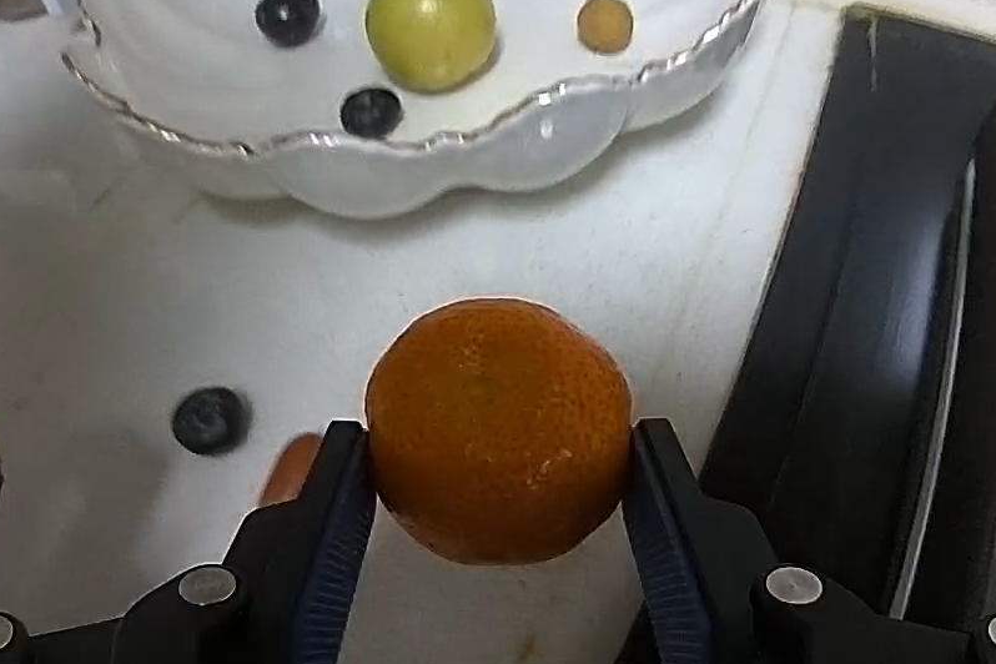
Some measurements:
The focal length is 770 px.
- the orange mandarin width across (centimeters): 4.0
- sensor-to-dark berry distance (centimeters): 20.2
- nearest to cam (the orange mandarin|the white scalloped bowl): orange mandarin
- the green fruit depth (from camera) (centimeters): 26.5
